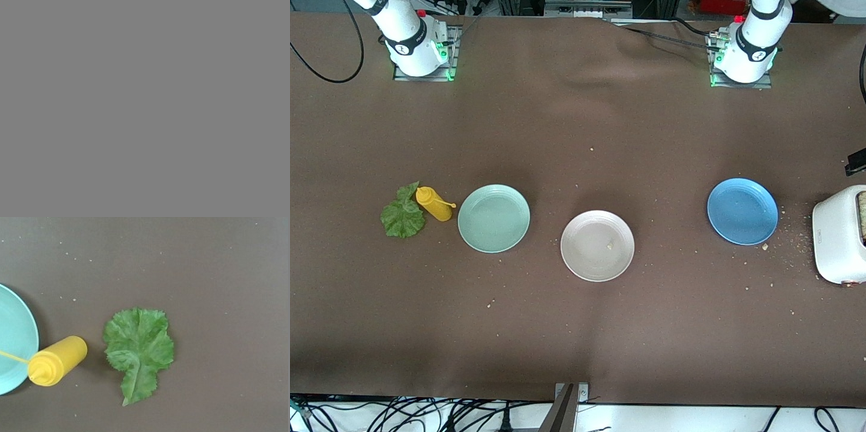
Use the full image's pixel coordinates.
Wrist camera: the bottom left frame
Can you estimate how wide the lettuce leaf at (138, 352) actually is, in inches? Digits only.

4.4

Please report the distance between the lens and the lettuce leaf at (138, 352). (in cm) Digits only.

57.7

